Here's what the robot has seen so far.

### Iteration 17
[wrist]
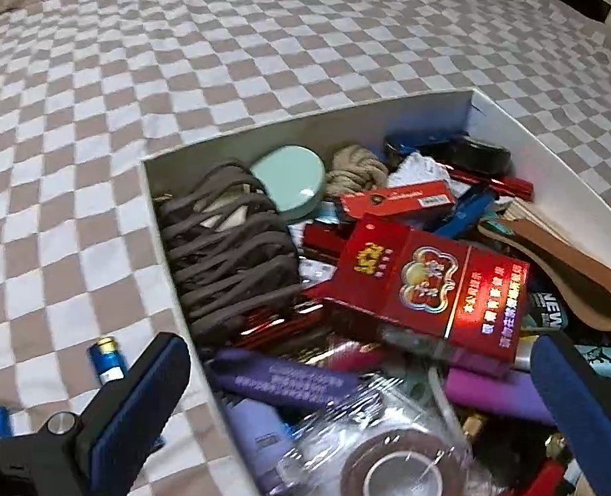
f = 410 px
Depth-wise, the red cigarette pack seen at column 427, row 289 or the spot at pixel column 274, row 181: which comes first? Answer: red cigarette pack seen at column 427, row 289
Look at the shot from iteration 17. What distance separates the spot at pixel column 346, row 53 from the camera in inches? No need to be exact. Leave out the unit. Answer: 20

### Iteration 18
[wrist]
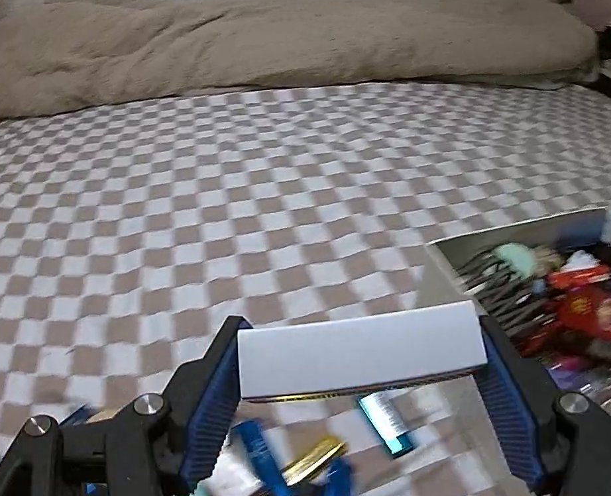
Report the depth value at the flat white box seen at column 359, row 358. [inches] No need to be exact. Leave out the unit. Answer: 4
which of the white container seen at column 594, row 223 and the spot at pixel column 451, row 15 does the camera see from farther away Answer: spot at pixel column 451, row 15
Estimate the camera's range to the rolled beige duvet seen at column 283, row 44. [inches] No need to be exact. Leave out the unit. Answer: 36
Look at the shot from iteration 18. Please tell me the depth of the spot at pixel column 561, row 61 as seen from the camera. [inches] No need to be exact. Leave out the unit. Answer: 39

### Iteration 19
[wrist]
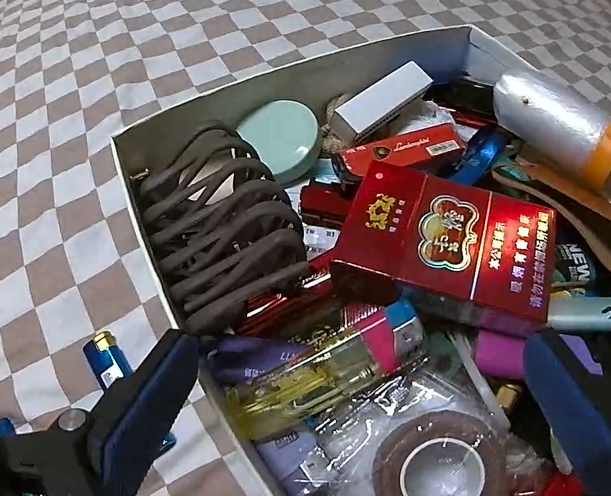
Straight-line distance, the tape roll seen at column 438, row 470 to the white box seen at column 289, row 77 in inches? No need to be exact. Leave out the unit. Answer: 8
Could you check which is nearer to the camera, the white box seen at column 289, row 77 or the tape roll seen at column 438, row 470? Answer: tape roll
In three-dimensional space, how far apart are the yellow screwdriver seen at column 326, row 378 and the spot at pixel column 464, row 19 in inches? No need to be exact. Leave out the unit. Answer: 20
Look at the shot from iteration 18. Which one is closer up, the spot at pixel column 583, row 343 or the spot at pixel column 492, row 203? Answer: spot at pixel column 583, row 343
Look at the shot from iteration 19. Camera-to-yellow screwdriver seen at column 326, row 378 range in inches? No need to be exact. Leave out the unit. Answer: 6
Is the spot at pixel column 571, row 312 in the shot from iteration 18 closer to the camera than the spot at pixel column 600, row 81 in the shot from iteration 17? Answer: Yes.
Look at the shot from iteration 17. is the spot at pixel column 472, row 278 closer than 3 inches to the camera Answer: No.
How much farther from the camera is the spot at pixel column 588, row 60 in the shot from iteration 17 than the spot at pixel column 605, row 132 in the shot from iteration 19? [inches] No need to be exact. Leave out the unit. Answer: 17
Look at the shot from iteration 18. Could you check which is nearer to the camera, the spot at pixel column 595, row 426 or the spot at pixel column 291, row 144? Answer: spot at pixel column 595, row 426
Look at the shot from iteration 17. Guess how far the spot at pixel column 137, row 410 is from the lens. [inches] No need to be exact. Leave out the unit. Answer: 3
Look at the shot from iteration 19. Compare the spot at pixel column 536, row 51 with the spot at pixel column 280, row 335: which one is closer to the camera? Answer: spot at pixel column 280, row 335
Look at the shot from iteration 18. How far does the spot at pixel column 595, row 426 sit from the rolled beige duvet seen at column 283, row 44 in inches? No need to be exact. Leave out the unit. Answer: 40
